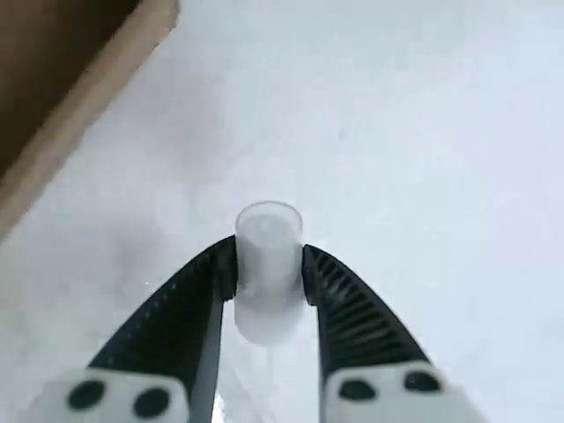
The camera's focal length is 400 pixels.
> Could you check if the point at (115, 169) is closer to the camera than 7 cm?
no
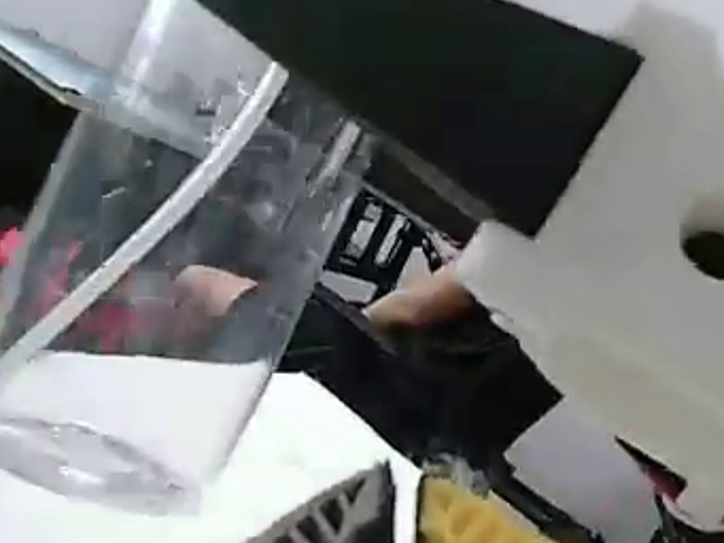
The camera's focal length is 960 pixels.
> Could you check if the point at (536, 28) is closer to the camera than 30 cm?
yes
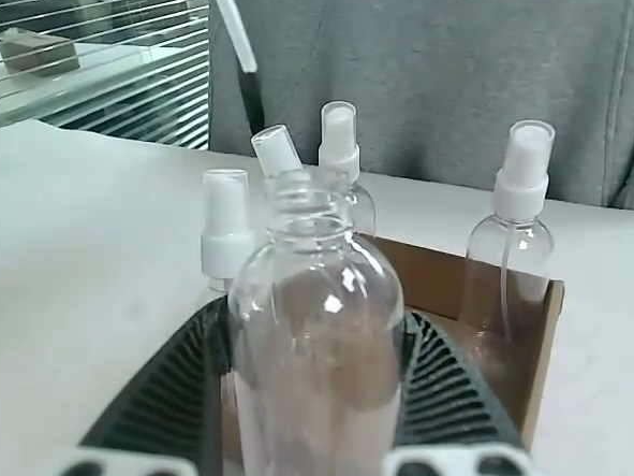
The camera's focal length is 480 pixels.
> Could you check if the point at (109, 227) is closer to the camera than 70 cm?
yes
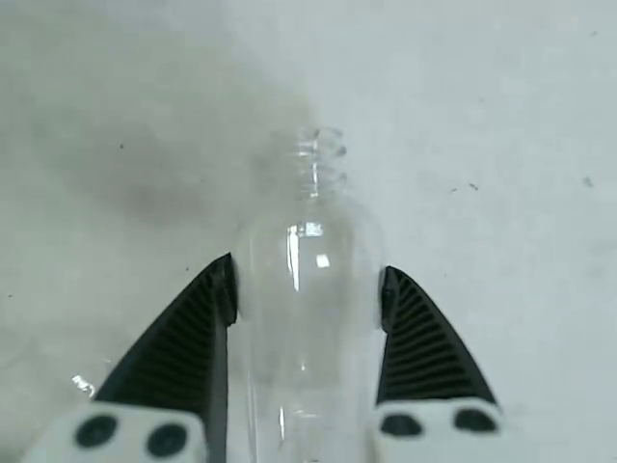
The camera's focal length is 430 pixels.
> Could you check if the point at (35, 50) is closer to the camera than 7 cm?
no
